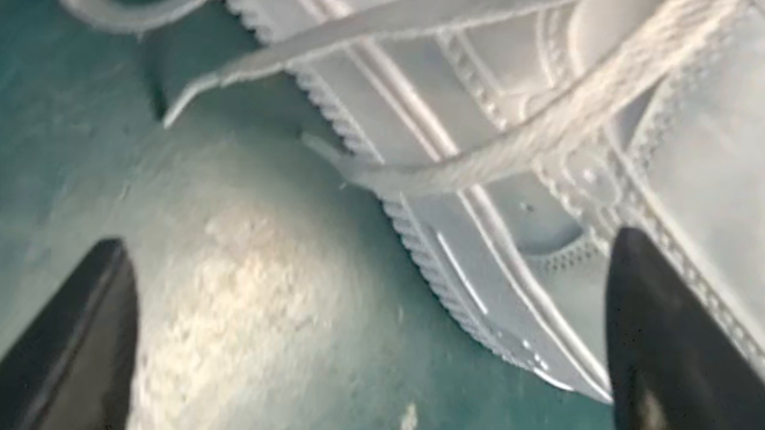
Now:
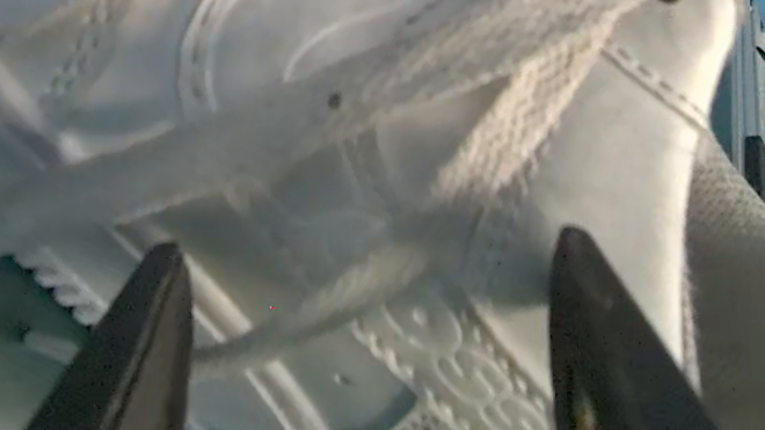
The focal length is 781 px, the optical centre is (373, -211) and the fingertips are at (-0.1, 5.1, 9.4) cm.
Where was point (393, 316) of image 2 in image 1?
[569, 170]
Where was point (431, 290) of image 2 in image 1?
[600, 156]
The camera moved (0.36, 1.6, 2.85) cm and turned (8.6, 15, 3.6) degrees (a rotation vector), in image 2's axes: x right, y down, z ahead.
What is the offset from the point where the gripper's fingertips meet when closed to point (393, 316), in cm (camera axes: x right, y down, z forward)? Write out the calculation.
In image 1: (569, 170)
Lens distortion: small, but non-square pixels can throw off triangulation
Depth by eye ≈ 9.6 cm
Right of the camera ≈ 0.3 cm
Down from the camera ≈ 6.1 cm
From the fingertips = (right, down, depth) - fingertips = (0.3, 6.1, 9.6) - (-0.1, 5.1, 9.4) = (0.4, 1.0, 0.2) cm
Between the fingers? yes
